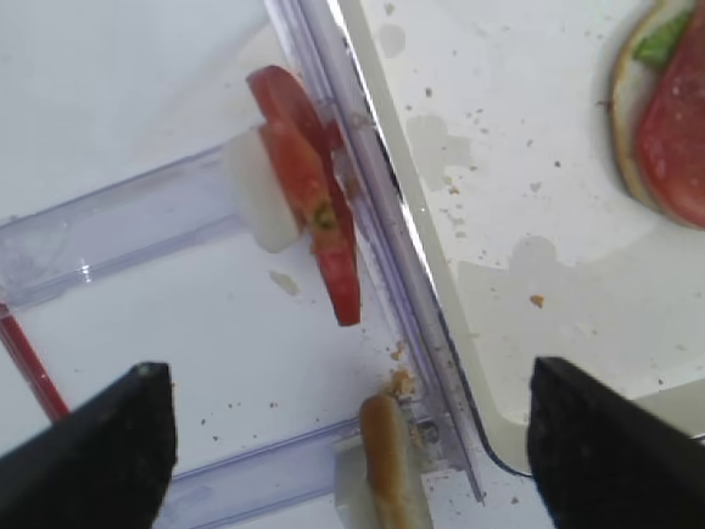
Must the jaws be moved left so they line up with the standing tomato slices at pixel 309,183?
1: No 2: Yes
2: Yes
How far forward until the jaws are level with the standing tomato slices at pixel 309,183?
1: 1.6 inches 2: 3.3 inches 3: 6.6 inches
2: 3.3 inches
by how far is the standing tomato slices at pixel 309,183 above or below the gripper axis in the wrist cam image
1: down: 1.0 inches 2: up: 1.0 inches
2: up: 1.0 inches
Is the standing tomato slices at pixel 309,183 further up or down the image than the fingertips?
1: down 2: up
2: up
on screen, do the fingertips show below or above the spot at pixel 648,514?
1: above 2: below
1: above
